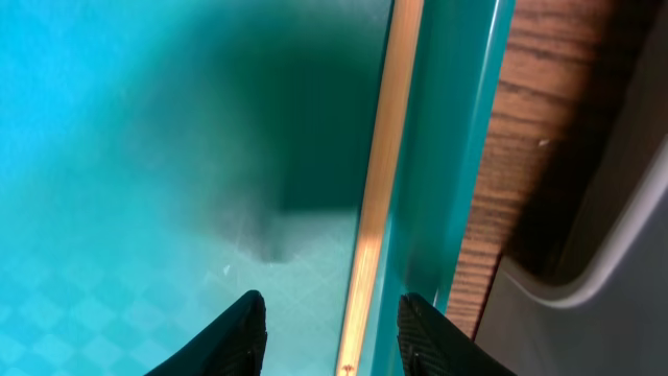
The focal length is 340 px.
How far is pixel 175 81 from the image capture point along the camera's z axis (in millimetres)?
92

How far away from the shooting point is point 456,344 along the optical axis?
0.207 feet

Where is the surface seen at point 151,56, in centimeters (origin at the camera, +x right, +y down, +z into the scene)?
(-4.8, -3.5, 9.0)

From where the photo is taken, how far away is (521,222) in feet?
0.357

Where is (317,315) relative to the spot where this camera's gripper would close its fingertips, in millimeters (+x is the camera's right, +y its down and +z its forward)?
(-5, 11, 26)

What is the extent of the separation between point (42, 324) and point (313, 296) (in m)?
0.100

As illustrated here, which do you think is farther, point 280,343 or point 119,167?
point 280,343

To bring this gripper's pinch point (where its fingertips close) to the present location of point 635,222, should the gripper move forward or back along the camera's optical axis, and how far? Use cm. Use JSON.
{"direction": "back", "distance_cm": 2.7}

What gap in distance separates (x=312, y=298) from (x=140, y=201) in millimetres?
65

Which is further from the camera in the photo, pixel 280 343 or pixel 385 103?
pixel 280 343

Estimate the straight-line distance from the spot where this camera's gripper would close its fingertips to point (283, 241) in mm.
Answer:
27

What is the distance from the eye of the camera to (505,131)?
9.8cm

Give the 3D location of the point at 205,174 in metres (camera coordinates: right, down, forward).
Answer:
(-0.038, -0.003, 0.102)

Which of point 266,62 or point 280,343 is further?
point 280,343

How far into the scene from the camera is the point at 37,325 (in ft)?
0.403

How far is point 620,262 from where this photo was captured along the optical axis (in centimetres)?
7.0

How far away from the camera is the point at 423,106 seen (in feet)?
0.304

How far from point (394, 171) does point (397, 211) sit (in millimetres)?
14

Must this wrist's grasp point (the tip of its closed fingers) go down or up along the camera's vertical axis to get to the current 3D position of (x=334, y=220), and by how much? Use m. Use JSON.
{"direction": "up", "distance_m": 0.024}

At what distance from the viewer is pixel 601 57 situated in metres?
0.091

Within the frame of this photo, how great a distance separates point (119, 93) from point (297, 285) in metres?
0.080

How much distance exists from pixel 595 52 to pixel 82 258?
0.167 meters

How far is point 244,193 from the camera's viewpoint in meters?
0.104

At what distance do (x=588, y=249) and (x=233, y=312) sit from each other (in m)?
0.102

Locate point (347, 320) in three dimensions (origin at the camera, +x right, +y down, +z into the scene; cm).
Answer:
(0.6, 4.7, 11.9)
